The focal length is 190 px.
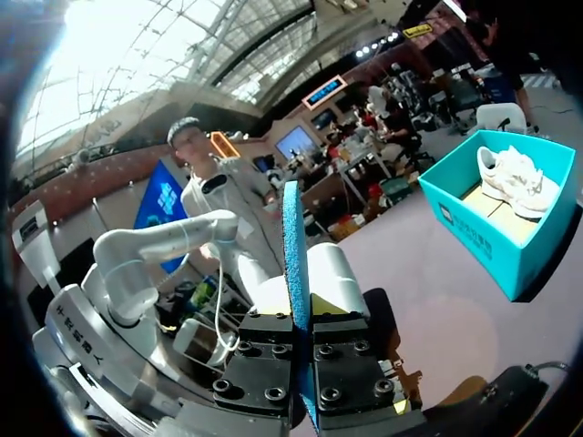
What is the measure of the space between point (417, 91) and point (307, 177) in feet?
9.64

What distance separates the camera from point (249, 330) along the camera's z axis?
73mm

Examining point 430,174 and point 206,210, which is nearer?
point 430,174

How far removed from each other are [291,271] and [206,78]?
573.4 centimetres

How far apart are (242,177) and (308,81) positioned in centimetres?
639.5

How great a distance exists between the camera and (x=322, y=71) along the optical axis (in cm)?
504.0

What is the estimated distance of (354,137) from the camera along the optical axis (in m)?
2.90

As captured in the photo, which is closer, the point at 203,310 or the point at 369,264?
the point at 369,264

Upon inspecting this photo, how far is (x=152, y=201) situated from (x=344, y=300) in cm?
157.8

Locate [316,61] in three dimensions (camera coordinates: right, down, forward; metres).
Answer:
(0.398, -5.353, 4.632)

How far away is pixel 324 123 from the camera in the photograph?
5.77m

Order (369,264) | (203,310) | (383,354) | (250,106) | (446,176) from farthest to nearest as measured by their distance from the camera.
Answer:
(250,106), (203,310), (369,264), (446,176), (383,354)

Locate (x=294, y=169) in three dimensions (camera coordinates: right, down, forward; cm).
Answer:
(-14.8, -82.3, 283.9)

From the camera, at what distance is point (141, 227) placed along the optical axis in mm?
1338

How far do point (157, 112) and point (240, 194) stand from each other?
445.6cm

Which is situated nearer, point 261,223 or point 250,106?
point 261,223

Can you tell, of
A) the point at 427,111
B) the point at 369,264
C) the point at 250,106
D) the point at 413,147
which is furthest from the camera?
the point at 250,106

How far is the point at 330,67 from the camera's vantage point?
4.91 m

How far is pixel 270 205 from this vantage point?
100.8 centimetres

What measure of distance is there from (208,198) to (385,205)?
1.67m

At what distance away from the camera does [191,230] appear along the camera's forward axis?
1.558 feet

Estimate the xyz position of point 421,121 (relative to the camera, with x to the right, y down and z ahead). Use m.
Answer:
(2.570, -2.254, 3.208)

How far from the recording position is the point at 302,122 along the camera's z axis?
5.94 metres
